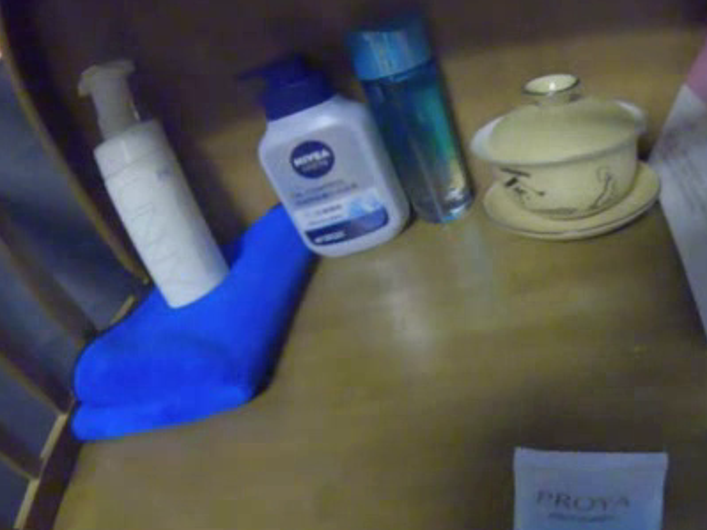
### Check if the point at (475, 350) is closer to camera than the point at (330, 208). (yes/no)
Yes

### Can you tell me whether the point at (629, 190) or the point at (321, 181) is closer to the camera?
The point at (629, 190), by the look of it.

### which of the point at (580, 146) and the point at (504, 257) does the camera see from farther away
It's the point at (504, 257).

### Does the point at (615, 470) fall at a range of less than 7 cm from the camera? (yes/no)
No

